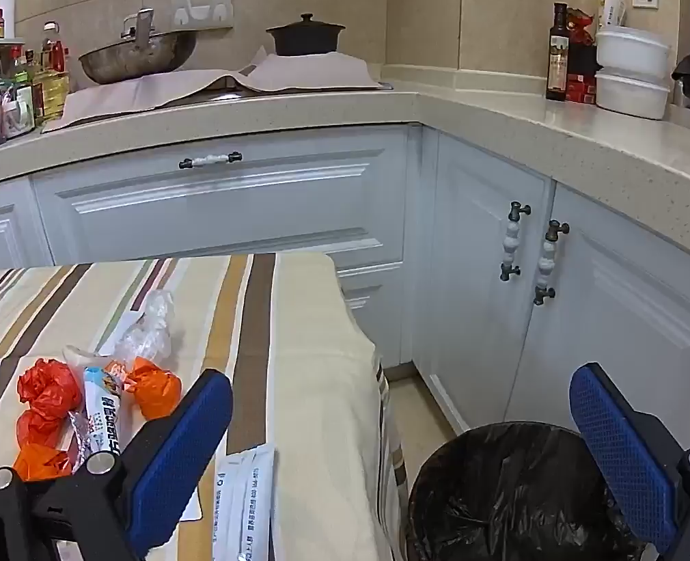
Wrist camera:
* **range delta pixel <274, 105> minus pixel <130, 436>:** 409 millimeters
* **range delta pixel <639, 49> minus pixel <397, 472>:** 140 millimeters
* **range delta pixel <447, 445> minus pixel <667, 364>:** 142 millimeters
* **pixel <389, 225> depth value:** 891 millimeters
* **pixel <130, 436> / pixel <667, 364> distance:** 491 millimeters
